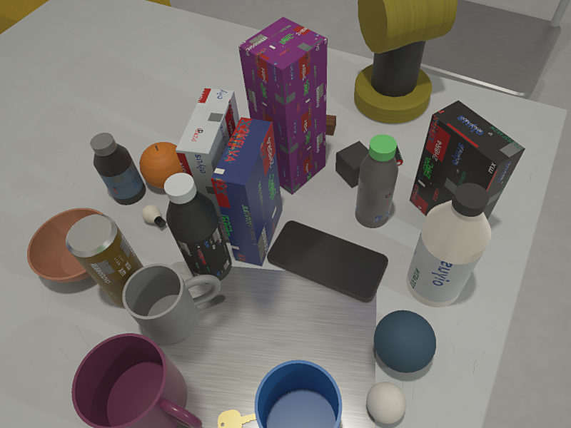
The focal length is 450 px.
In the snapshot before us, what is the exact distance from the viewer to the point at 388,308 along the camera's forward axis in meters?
0.546

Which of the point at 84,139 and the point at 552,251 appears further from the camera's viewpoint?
the point at 552,251

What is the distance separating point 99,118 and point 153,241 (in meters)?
0.288

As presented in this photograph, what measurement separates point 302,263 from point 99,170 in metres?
0.295

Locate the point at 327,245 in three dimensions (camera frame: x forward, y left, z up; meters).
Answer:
(0.591, -0.054, -0.041)

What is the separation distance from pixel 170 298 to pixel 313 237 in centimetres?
19.8

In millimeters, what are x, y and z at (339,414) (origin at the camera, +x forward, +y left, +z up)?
(397, -47, -175)

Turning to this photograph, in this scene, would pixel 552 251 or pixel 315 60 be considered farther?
pixel 552 251

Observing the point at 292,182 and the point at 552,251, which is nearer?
the point at 292,182

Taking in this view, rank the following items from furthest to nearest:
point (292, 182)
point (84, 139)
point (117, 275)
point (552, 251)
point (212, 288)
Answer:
point (552, 251), point (84, 139), point (292, 182), point (212, 288), point (117, 275)

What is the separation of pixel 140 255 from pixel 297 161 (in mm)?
245

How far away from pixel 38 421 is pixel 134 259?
20.0 cm

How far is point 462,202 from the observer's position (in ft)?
1.360

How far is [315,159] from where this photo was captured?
64.7cm

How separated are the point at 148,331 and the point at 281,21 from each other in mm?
386

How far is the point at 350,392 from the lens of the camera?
0.492 metres

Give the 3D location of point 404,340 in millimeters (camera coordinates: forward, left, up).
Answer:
(459, -120, -128)

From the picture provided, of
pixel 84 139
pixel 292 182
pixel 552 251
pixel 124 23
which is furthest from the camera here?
pixel 552 251

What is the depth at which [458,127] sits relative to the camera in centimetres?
49.1

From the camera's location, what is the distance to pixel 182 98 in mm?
793

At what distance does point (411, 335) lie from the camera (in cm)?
45.9

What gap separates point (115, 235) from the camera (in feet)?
1.554

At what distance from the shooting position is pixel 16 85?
0.843m
